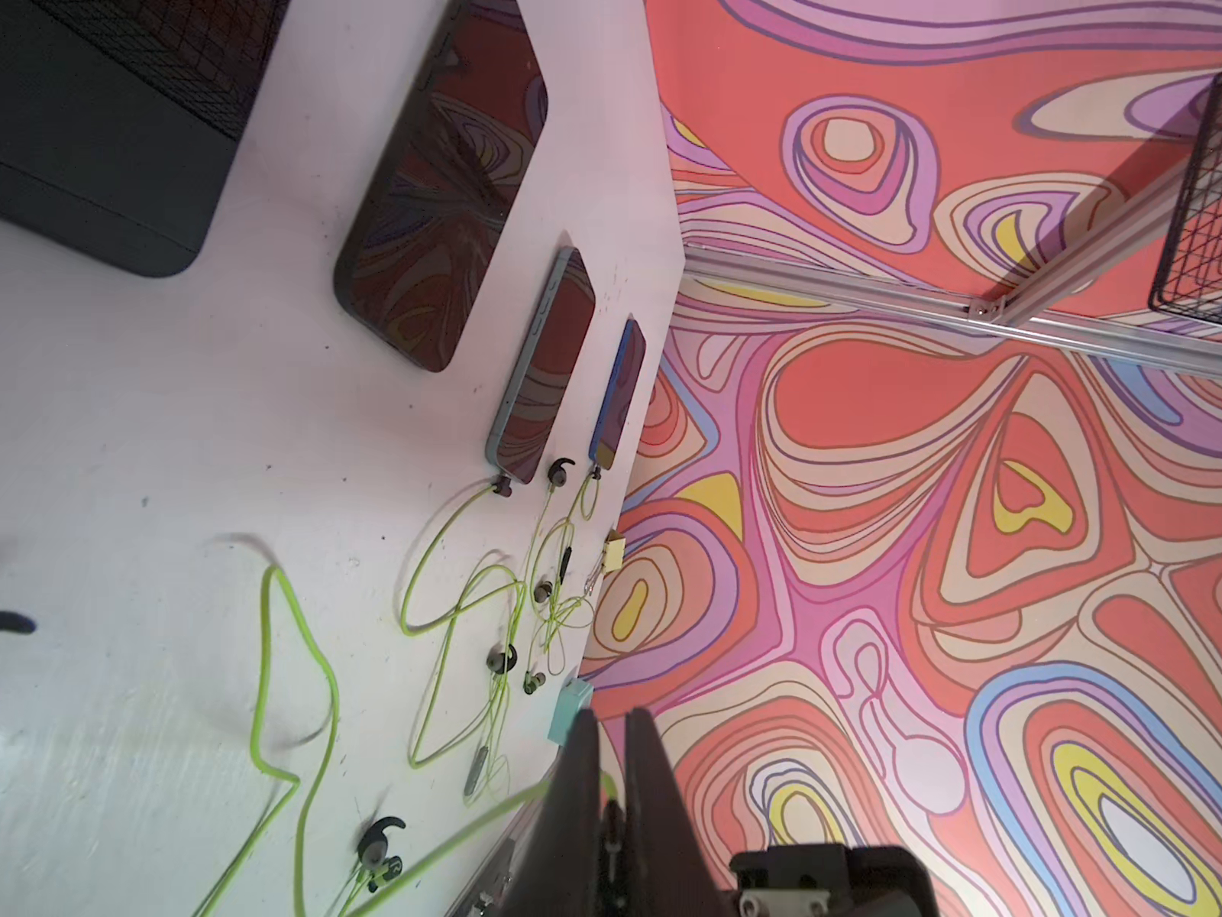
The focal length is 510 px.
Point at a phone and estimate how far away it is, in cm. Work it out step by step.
Position in the image: (566, 303)
Edges: (506, 472), (583, 262)
Span in the image = sqrt((583 - 506)^2 + (472 - 262)^2) = 224 px
Actual span ≈ 14.9 cm
Depth = focal length * actual span / span in the image = 510 * 14.9 / 224 = 33.9 cm
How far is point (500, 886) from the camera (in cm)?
53.1
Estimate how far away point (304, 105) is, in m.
0.152
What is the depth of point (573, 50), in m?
0.299
